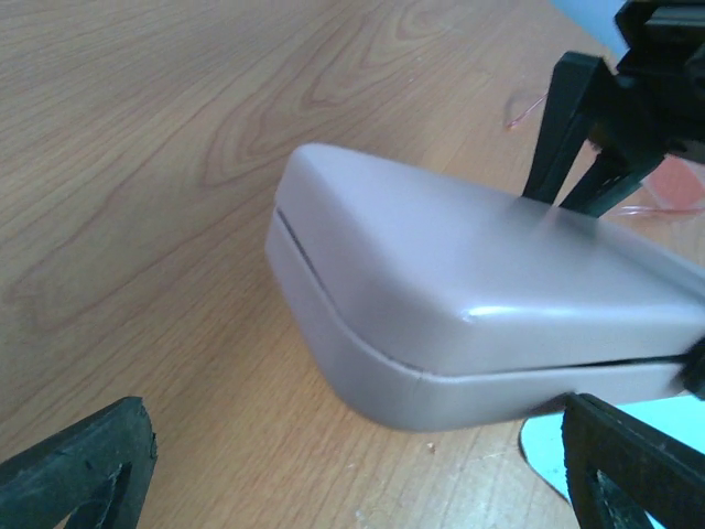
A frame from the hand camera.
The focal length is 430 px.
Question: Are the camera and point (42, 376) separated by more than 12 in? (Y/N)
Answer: N

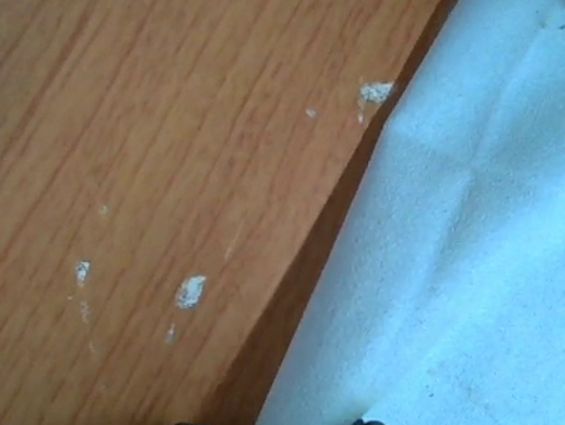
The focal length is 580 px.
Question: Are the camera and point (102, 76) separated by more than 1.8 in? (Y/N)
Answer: Y

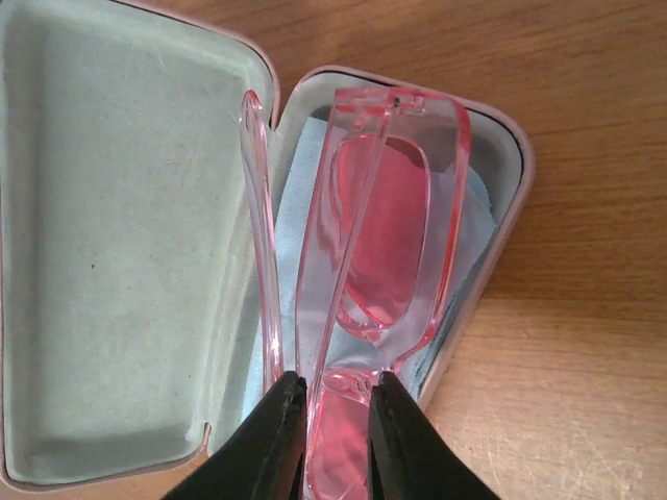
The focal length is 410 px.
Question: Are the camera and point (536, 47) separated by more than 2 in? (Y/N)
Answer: Y

